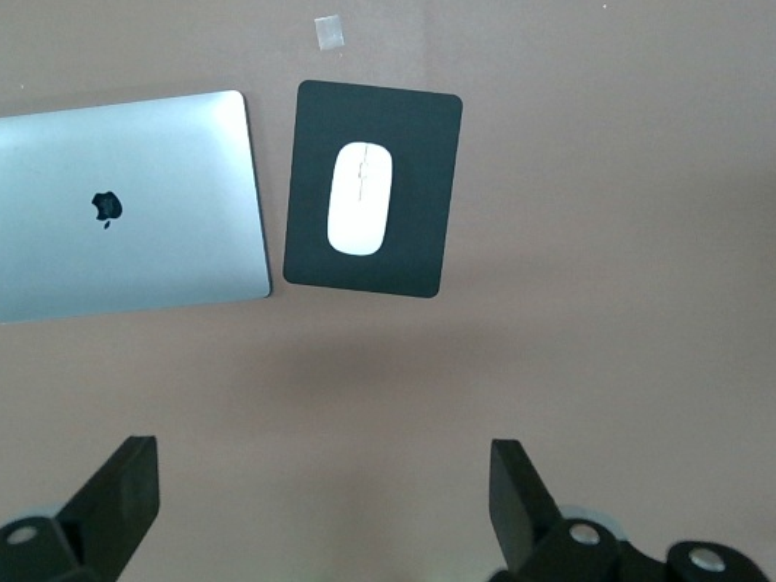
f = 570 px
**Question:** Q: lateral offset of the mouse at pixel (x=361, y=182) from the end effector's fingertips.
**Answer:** Right by 1.0 cm

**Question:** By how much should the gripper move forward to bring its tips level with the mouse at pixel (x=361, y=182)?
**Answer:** 40.2 cm

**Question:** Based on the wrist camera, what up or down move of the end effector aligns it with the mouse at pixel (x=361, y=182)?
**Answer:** Up by 8.3 cm

